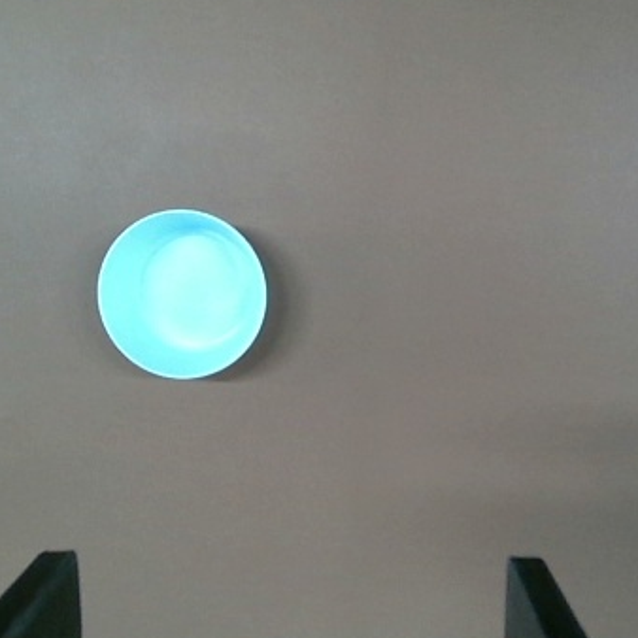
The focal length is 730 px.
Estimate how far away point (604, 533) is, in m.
0.573
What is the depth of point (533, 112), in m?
0.544
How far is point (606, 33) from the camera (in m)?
0.538
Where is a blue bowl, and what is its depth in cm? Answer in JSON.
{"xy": [182, 289], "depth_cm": 55.6}
